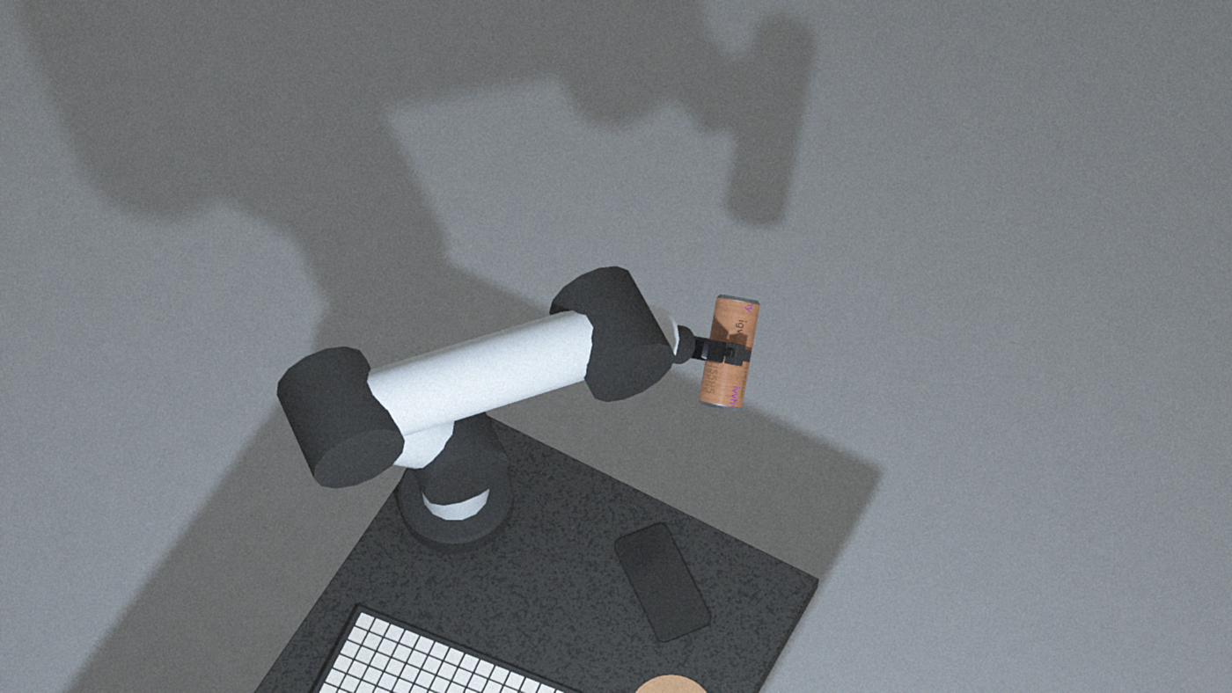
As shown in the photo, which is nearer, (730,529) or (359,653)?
(359,653)

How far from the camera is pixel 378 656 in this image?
2.544 metres

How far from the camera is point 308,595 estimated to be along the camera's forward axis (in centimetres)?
329.0

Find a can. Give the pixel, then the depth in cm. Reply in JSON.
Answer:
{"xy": [733, 330], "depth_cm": 263.0}

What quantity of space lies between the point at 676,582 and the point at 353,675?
388mm

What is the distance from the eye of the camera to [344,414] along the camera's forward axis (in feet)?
7.647

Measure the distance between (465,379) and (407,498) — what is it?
0.942 ft

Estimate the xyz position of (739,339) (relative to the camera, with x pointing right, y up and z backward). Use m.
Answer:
(0.146, 0.008, -2.632)

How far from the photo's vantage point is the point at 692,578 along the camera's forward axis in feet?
8.545

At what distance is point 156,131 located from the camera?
147.12 inches

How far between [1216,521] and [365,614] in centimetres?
142.2

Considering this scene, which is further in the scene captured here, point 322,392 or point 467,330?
point 467,330

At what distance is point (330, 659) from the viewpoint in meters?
2.547

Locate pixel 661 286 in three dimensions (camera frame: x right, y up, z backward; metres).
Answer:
(0.073, 0.097, -3.570)

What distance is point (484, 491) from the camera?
2.543m

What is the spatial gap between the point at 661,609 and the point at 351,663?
362 mm

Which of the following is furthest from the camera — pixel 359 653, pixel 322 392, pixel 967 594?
pixel 967 594

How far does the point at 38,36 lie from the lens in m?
3.845
